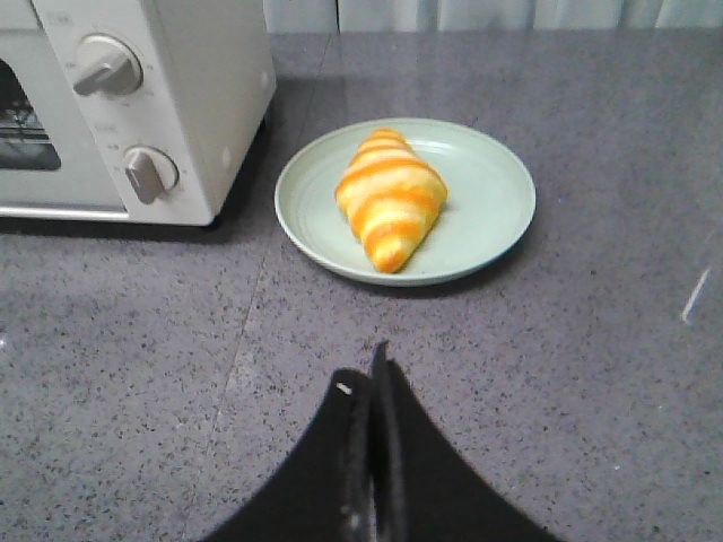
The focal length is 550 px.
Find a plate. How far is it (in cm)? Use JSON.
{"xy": [488, 211], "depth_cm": 42.8}
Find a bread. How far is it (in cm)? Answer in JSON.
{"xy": [390, 194], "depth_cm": 39.2}
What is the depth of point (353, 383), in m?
0.104
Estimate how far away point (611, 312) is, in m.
0.365
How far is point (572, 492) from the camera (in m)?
0.285
